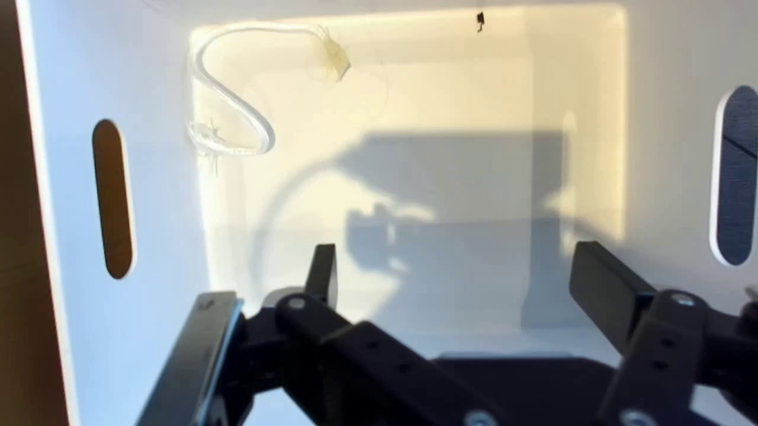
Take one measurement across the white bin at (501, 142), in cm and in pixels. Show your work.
Real span ≈ 39.0 cm
Opposite edges: (42, 213), (710, 213)
Apparent span = 710 − 42 = 668 px
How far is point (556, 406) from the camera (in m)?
0.085
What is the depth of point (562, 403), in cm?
8.6
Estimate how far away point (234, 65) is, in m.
0.364
